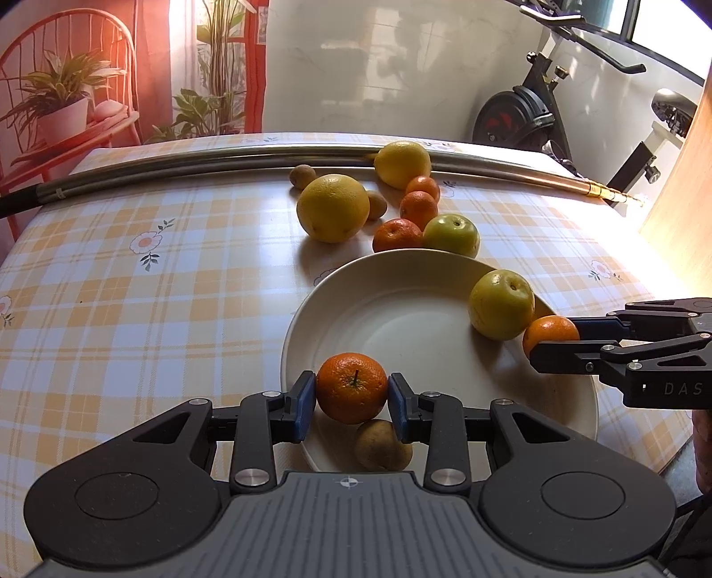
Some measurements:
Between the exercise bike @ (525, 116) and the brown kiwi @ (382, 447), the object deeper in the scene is the exercise bike.
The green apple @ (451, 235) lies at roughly 243 mm from the camera.
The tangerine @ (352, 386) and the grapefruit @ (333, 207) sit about 147 mm from each other.
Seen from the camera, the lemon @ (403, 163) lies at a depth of 325 mm.
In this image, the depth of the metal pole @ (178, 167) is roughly 318 mm.
